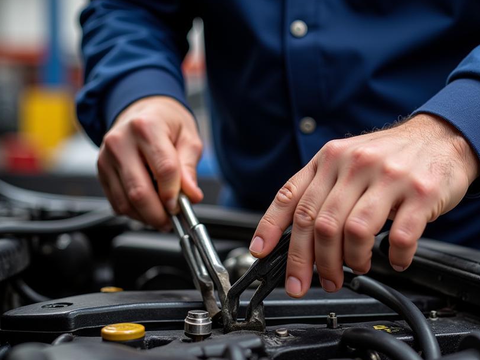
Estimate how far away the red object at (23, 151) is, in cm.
430.1
